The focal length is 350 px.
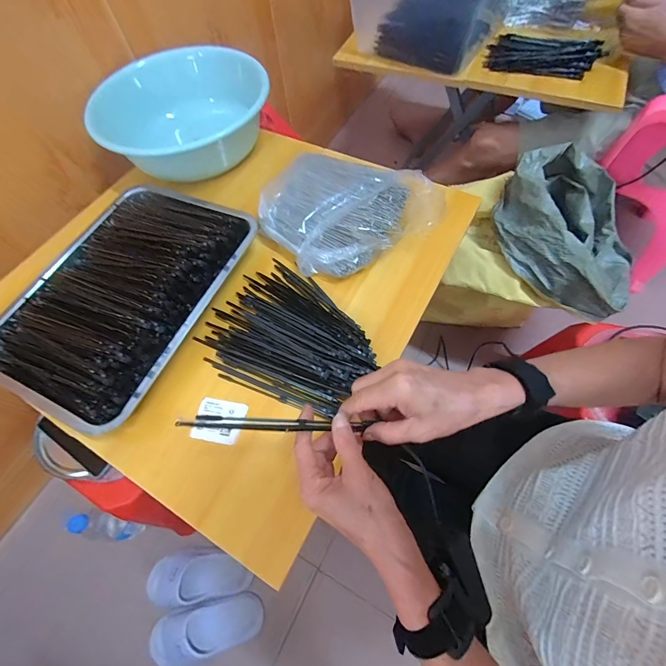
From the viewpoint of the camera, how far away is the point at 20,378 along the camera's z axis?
1.375ft

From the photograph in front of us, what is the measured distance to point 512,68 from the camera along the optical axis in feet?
2.314

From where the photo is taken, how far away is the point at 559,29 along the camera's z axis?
766 mm

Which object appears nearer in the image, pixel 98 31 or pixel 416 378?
pixel 416 378

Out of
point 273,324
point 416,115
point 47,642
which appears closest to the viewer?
point 273,324

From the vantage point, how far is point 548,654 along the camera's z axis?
260 millimetres

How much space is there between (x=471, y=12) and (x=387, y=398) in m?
0.719

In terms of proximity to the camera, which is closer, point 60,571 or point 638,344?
point 638,344

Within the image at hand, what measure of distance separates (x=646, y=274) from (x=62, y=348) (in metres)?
1.401

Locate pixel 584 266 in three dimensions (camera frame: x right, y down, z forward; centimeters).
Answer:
(41.3, -10.9, 56.6)

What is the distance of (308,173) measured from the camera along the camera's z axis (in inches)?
21.55

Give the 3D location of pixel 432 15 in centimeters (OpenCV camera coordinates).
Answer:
(18.7, -59.4, 64.7)

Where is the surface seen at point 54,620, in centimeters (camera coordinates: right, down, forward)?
(-62.4, 64.4, 77.4)

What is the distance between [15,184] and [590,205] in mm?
1091

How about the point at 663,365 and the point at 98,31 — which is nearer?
the point at 663,365

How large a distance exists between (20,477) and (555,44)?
1.525 m

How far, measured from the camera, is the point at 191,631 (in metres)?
0.698

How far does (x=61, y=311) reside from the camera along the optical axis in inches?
17.23

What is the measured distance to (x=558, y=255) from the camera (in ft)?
1.875

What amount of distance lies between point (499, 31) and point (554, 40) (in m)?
0.119

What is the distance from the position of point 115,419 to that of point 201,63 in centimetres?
61.8

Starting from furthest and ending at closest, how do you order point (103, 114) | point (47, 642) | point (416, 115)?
point (416, 115), point (47, 642), point (103, 114)

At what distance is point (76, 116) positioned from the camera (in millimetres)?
606
